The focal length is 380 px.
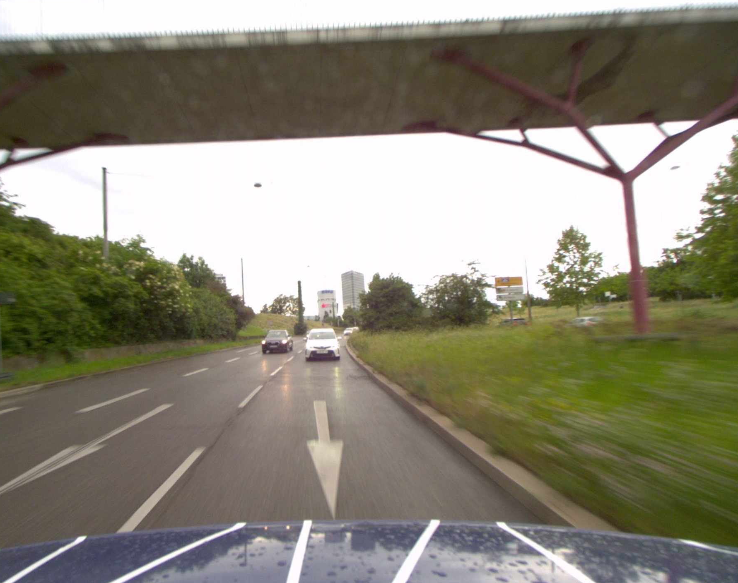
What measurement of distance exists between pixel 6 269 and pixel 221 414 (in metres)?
11.5

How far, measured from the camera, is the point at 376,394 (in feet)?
30.1

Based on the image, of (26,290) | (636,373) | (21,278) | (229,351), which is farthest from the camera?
(229,351)

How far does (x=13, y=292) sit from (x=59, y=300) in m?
1.75

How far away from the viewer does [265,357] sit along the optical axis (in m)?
22.1

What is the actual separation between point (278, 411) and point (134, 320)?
15.5 metres

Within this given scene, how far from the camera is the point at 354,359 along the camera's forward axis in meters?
17.9

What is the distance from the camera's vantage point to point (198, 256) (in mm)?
51856

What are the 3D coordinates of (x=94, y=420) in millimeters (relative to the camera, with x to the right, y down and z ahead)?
(-5472, 2532, 6522)

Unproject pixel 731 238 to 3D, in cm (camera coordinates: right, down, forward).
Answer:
(2403, -325, 3052)

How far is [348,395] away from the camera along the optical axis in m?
9.13

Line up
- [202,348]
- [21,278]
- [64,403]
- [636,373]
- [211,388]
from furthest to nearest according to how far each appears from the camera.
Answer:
[202,348], [21,278], [211,388], [64,403], [636,373]

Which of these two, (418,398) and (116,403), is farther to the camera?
(116,403)

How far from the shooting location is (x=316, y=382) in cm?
1145

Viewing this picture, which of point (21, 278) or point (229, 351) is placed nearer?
point (21, 278)

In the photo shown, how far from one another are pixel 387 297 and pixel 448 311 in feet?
14.3

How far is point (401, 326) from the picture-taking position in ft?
88.0

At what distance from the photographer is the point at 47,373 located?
10995 mm

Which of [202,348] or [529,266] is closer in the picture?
[202,348]

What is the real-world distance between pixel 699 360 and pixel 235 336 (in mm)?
36580

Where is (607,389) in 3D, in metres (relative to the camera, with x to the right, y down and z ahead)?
(3.61, 1.55, 6.39)

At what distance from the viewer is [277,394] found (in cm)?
938

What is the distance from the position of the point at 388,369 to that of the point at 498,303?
72.9 ft
